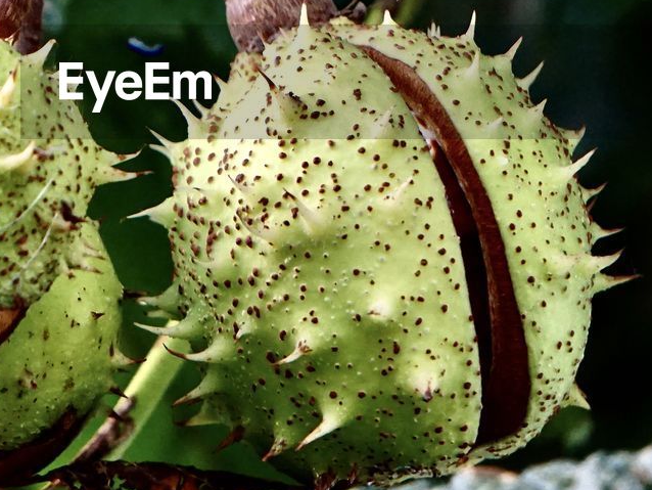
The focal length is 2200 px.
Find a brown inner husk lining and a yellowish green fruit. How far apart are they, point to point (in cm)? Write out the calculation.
Brown inner husk lining: at (474, 258), depth ~ 24.0 cm
Yellowish green fruit: at (381, 253), depth ~ 23.3 cm
Offset across the image ~ 1.1 cm
Depth offset = 24.0 - 23.3 = 0.7 cm
Straight-line distance = sqrt(offset across the image**2 + depth offset**2) = sqrt(1.1**2 + 0.7**2) = 1.3 cm
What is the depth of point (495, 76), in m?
0.252
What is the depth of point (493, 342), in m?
0.240
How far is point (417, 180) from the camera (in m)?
0.236
